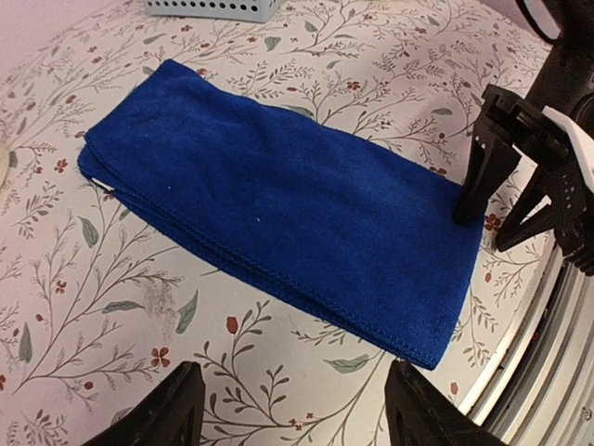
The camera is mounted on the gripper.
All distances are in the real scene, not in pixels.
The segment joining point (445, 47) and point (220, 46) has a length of 0.284m.
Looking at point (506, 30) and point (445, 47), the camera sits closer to point (445, 47).
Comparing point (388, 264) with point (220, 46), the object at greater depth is point (220, 46).
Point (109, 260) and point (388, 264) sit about 0.203m from each other.
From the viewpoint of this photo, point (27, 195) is 0.233m away.
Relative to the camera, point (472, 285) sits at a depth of 0.206m.
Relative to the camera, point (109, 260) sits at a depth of 0.209m.
